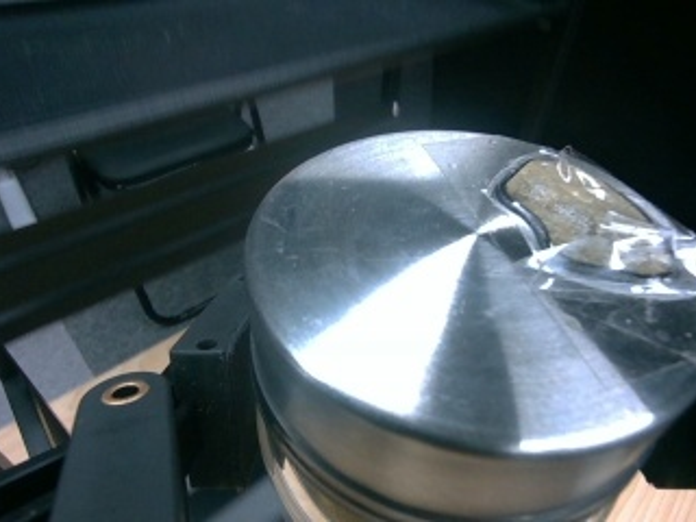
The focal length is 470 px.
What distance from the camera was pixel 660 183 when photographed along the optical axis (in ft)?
3.31

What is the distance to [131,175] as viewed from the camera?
0.99m

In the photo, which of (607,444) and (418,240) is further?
(418,240)

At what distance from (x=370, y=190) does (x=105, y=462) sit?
59mm

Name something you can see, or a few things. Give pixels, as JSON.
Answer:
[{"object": "glass jar", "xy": [436, 316]}]

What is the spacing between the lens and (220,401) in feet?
0.28

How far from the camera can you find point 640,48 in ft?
3.08

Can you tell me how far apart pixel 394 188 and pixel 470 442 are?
50 millimetres

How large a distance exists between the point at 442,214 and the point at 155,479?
0.06 meters

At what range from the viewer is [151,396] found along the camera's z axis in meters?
0.08

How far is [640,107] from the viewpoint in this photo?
98.4cm

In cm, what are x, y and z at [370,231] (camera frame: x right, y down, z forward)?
(0.4, -0.5, 8.1)

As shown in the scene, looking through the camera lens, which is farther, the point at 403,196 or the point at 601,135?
the point at 601,135

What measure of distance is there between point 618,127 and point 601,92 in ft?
0.30

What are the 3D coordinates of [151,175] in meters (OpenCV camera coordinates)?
(-0.405, -0.178, 1.012)

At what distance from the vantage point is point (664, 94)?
0.94 meters

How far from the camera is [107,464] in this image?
65 mm

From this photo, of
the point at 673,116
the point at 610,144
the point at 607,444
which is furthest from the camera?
the point at 610,144
